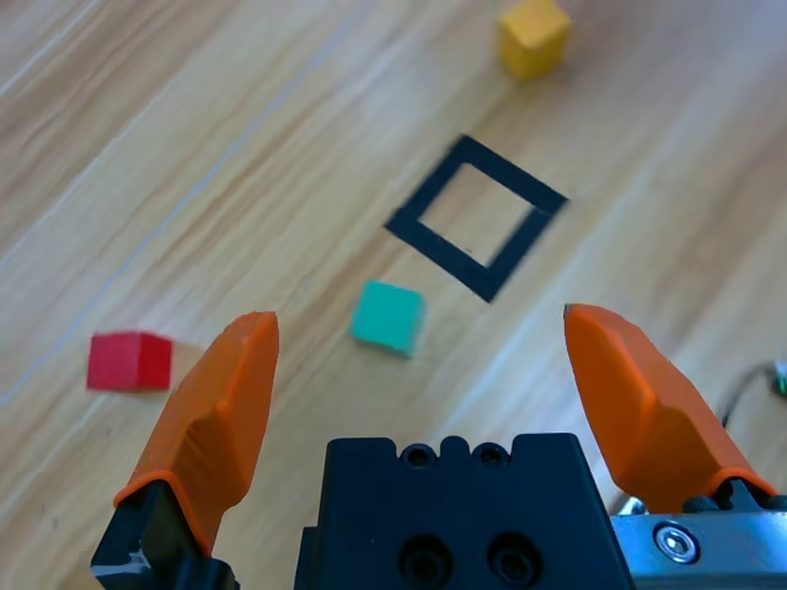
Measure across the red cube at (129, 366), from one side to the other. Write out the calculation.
Actual size ~ 4.0 cm
Edges: (129, 332), (129, 390)
Apparent size = 390 - 332 = 58 px
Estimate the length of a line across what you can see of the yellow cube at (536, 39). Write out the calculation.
Actual size ~ 4.9 cm
Edges: (501, 39), (566, 39)
Apparent size = 566 - 501 = 65 px
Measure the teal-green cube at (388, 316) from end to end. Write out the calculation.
Actual size ~ 4.4 cm
Edges: (356, 307), (419, 326)
Apparent size = sqrt((419 - 356)**2 + (326 - 307)**2) = 66 px
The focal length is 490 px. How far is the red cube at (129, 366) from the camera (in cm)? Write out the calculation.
Depth = focal length * actual size / apparent size = 490 * 4.0 / 58 = 33.8 cm
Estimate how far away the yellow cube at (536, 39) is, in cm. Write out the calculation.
Depth = focal length * actual size / apparent size = 490 * 4.9 / 65 = 36.9 cm
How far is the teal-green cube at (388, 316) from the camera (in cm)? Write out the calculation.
Depth = focal length * actual size / apparent size = 490 * 4.4 / 66 = 32.7 cm
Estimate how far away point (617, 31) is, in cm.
39.5
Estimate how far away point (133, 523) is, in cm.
7.2
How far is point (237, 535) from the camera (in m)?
0.333
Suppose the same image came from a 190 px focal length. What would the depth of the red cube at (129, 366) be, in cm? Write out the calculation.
Depth = focal length * actual size / apparent size = 190 * 4.0 / 58 = 13.1 cm
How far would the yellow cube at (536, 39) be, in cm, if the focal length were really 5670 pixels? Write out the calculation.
Depth = focal length * actual size / apparent size = 5670 * 4.9 / 65 = 427.4 cm
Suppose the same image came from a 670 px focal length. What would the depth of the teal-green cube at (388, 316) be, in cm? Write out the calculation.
Depth = focal length * actual size / apparent size = 670 * 4.4 / 66 = 44.7 cm
